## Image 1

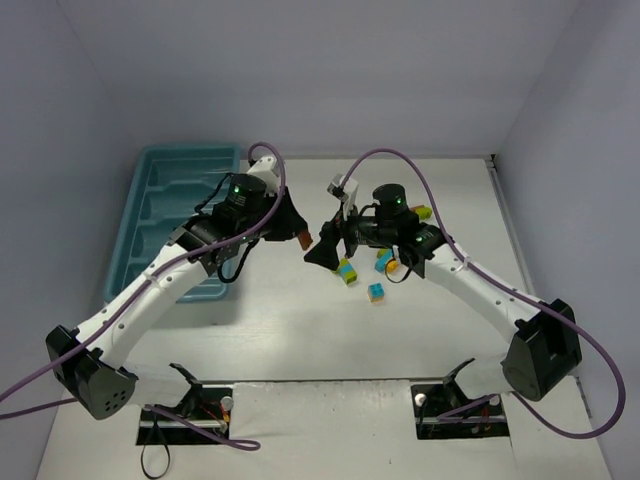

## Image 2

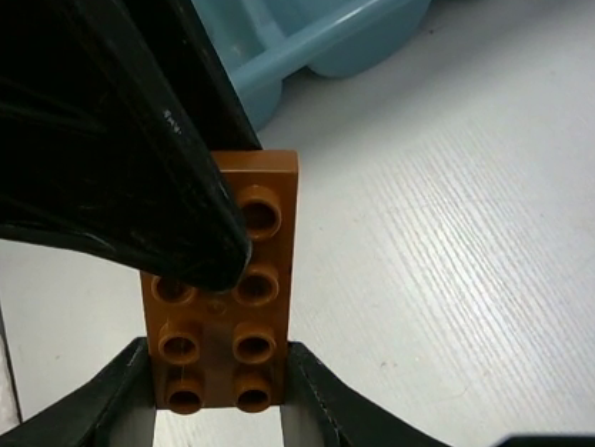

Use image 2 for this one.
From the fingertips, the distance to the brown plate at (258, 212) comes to 5.1 cm.
